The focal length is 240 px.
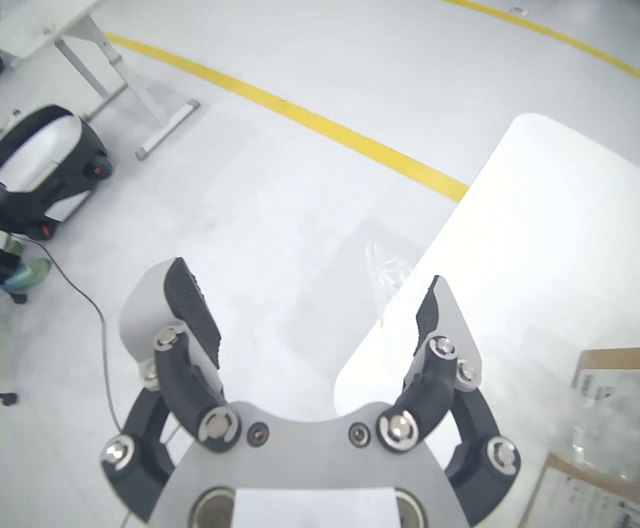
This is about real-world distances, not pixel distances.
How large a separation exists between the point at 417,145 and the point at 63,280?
1848mm

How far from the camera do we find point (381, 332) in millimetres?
308

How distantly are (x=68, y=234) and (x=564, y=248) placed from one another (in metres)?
1.88

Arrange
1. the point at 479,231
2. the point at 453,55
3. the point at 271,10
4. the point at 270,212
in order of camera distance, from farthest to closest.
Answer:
the point at 271,10 > the point at 453,55 > the point at 270,212 > the point at 479,231

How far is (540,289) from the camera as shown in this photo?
0.30 metres

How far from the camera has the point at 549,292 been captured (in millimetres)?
295

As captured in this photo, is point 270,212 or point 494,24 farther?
point 494,24

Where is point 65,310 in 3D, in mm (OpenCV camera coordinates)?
(-1168, 209, 1065)

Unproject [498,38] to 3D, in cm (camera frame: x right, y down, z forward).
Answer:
(112.4, -136.8, 127.1)

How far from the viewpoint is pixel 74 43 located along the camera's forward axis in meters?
1.89

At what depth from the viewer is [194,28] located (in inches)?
65.94

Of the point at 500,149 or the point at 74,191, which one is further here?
the point at 74,191

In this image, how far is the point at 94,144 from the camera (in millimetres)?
1152

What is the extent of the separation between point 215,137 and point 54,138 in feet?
2.40

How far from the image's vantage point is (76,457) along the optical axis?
2.747 ft

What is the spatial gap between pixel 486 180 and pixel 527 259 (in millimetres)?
132

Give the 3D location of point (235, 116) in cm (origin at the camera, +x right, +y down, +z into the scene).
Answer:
(-41.7, -83.3, 130.0)

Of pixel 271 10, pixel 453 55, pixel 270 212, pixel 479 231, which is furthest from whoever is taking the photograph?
pixel 271 10

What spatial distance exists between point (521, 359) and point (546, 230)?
186 mm

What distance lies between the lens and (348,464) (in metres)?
0.05

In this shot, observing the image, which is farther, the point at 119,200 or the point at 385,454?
the point at 119,200

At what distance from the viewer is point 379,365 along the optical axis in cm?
29.6

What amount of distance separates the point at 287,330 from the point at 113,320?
79.8 centimetres
